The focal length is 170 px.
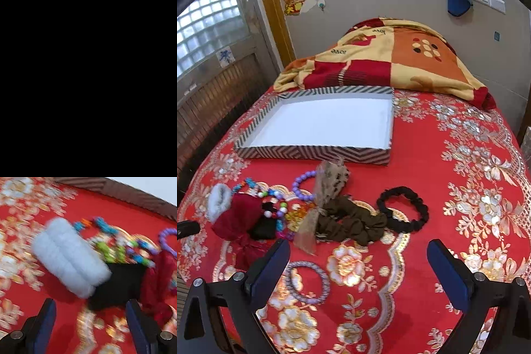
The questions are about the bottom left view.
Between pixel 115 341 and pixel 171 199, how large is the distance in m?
0.294

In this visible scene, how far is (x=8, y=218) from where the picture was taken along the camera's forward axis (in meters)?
0.198

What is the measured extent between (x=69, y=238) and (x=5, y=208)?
0.372 feet

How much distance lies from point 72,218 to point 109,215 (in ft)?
0.183

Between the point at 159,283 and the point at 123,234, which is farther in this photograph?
the point at 123,234

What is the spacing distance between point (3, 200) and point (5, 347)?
0.672ft

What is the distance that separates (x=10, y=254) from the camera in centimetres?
18.5

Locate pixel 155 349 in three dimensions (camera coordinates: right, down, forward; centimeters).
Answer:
(3.3, 4.1, 7.1)

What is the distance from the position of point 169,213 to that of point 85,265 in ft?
0.657

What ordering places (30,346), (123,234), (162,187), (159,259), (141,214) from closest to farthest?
(30,346) < (159,259) < (123,234) < (141,214) < (162,187)

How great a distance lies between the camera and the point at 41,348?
0.266 ft

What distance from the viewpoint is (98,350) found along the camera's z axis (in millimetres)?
176

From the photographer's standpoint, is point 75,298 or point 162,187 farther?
point 162,187

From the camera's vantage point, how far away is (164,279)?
165 mm

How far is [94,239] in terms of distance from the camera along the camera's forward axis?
21.1 cm

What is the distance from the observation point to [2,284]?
0.563 feet

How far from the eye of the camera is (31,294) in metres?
0.178

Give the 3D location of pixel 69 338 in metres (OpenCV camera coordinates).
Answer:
(-0.020, 0.080, 0.173)

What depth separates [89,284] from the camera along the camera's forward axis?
16.2 cm

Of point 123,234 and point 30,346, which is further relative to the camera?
point 123,234

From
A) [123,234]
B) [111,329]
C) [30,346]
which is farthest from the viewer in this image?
[123,234]

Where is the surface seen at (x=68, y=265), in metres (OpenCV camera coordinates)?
(-0.019, 0.000, 0.158)

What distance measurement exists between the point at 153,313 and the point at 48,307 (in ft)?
0.389
